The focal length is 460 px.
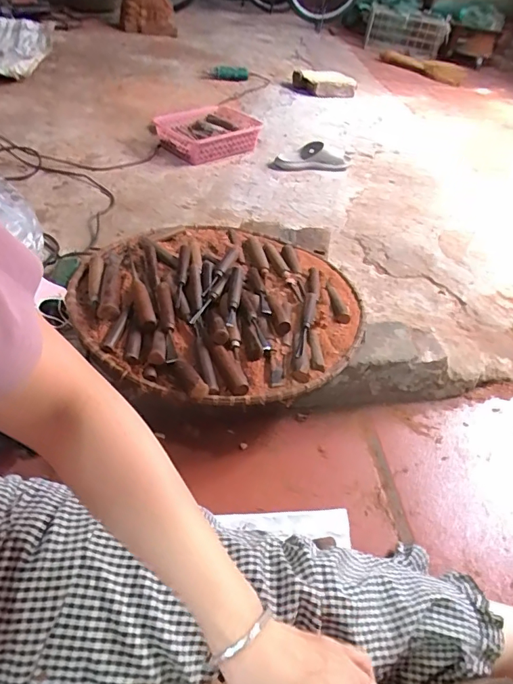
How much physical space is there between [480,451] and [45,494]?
0.673 meters

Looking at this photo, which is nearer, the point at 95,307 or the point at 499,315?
the point at 95,307

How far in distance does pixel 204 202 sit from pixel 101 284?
52.1 cm

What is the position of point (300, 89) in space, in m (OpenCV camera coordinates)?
(0.193, -1.118, 2.014)

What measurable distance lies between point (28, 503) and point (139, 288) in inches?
17.00

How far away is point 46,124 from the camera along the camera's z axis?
1.481 metres

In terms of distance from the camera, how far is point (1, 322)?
269 millimetres

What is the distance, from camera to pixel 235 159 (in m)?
1.415

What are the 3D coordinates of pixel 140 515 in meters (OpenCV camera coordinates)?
(-0.084, 0.125, 0.329)

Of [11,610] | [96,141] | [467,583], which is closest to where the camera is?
[11,610]

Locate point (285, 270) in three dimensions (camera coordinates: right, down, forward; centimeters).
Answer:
(5.8, -14.3, 91.2)

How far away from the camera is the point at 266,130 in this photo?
1.737 m

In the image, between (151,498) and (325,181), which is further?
(325,181)

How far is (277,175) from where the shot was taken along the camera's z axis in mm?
1369

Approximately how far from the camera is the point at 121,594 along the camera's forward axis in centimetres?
39.6

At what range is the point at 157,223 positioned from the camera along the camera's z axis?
1.114m

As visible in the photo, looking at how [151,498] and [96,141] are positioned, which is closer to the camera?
[151,498]

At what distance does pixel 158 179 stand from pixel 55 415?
3.591 ft

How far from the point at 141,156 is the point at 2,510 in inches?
48.16

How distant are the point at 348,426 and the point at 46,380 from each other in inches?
22.71

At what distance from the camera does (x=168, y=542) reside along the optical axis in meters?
0.323

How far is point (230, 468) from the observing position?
701 mm

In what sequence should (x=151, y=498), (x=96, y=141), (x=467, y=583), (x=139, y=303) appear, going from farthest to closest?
(x=96, y=141), (x=139, y=303), (x=467, y=583), (x=151, y=498)
